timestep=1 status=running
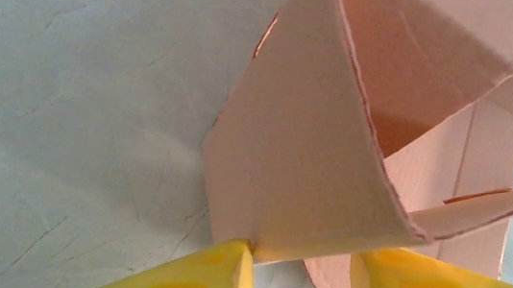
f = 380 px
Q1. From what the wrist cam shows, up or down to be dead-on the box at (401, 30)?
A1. up

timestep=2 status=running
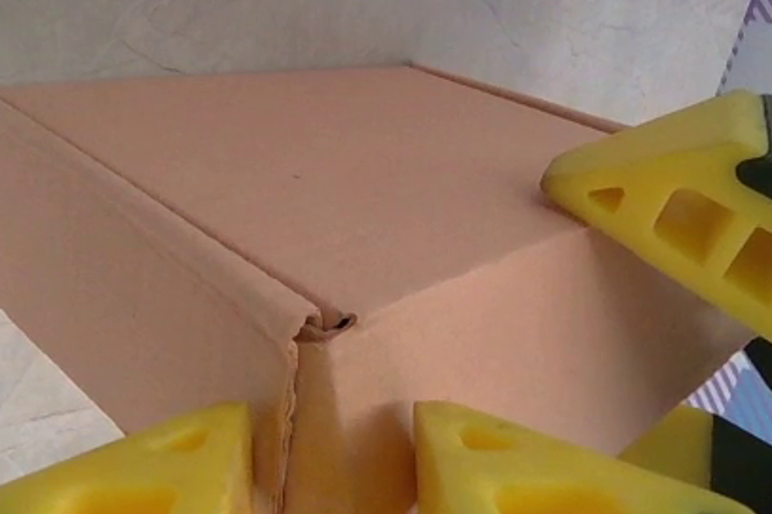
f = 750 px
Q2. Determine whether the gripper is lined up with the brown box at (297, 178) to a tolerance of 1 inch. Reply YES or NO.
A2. YES

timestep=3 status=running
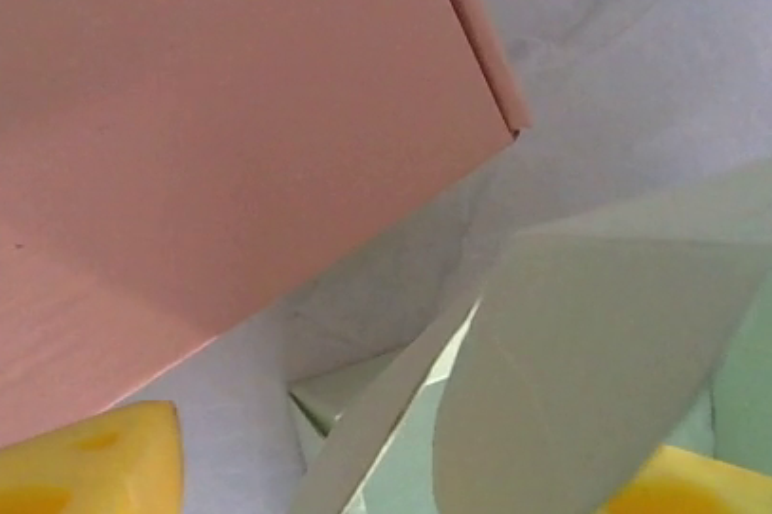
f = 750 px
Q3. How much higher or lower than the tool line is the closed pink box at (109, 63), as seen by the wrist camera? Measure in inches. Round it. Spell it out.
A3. one inch up

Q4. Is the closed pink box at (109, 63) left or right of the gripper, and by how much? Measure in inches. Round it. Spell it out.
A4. two inches left

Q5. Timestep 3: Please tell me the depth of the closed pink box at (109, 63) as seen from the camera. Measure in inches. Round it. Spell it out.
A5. six inches

